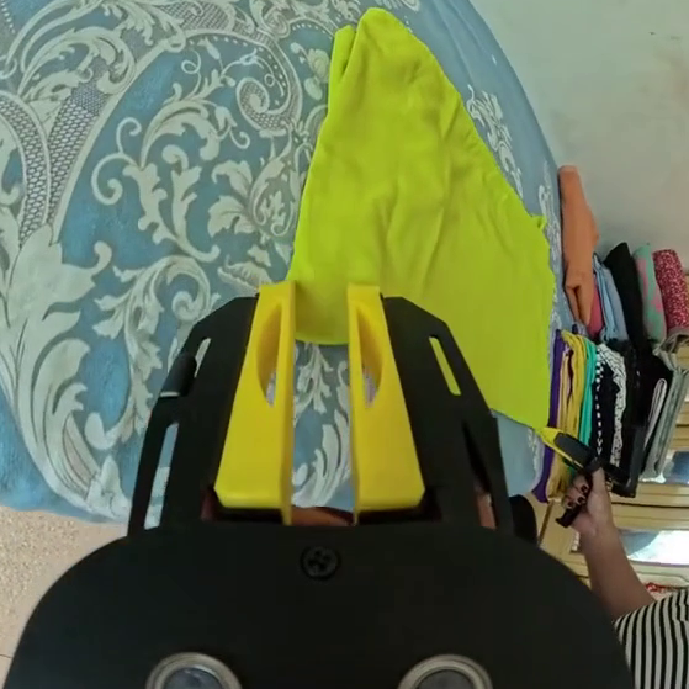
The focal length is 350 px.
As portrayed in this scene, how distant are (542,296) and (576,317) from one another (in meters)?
0.568

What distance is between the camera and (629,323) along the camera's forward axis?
123.8 centimetres

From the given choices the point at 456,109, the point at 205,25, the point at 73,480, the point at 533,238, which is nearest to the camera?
the point at 73,480

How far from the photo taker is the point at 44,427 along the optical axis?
0.420 feet

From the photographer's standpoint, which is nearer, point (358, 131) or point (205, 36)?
point (205, 36)

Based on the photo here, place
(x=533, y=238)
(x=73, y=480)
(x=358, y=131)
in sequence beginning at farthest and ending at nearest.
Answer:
1. (x=533, y=238)
2. (x=358, y=131)
3. (x=73, y=480)

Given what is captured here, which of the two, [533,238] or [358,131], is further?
[533,238]

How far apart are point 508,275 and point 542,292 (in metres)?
0.216

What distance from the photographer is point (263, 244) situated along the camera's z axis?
0.738 feet

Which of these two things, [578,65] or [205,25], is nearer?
[205,25]

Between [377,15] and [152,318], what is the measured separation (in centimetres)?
39.8

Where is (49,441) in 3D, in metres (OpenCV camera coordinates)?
(-0.142, 0.053, 0.130)

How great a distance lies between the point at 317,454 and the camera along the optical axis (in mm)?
252

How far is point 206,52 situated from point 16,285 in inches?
7.98

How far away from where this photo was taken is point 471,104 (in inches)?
20.03

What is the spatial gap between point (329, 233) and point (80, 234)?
0.575ft

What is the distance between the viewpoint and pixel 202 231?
0.191 m

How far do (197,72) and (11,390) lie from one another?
0.745 ft

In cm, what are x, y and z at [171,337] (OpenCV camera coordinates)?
(-9.6, -0.2, 17.9)

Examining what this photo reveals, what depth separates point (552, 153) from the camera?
3.397 feet

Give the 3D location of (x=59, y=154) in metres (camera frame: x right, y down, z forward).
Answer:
(-0.149, -0.096, 0.125)

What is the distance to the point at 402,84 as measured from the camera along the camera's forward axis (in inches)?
12.11

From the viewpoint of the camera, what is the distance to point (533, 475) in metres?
0.706
